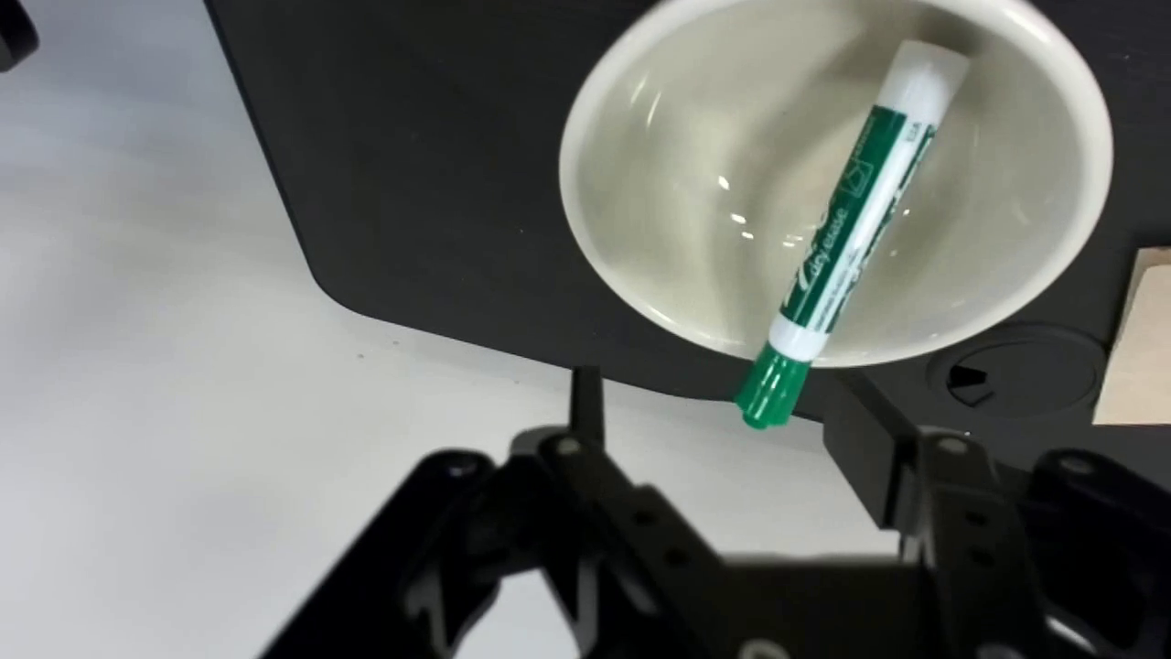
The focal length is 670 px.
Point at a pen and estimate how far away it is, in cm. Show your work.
Position in the image: (847, 225)
Opposite edges: (822, 224), (872, 249)
Apparent span = sqrt((872 - 822)^2 + (249 - 224)^2) = 56 px
Real span: about 1.5 cm
Distance from the camera = focal length * real span / apparent span = 670 * 1.5 / 56 = 17.9 cm
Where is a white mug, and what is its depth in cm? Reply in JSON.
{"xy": [677, 201], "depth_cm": 21.2}
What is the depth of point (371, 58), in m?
0.241
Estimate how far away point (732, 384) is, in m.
0.345
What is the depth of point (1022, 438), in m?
0.318
